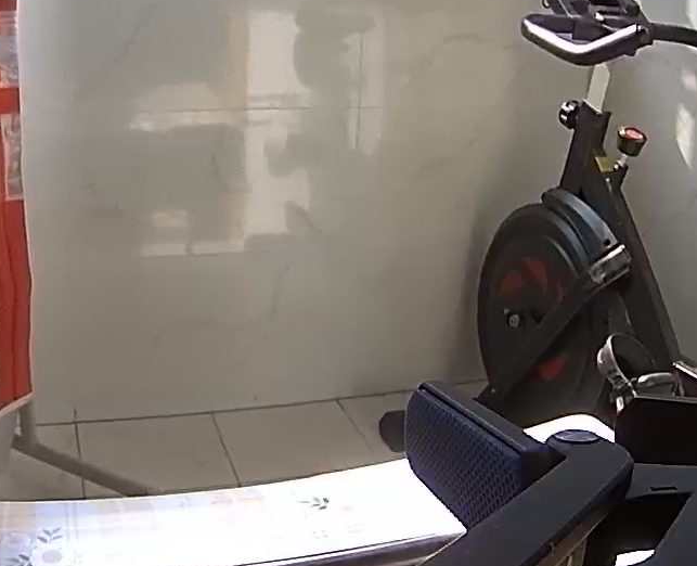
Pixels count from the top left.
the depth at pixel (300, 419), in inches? 71.9 inches
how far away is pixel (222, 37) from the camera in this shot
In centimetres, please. 151.4 centimetres
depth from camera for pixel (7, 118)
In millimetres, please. 1214 millimetres
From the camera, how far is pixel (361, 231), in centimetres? 177.7 centimetres
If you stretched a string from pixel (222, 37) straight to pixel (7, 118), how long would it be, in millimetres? 483 millimetres
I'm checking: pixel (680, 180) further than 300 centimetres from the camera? no
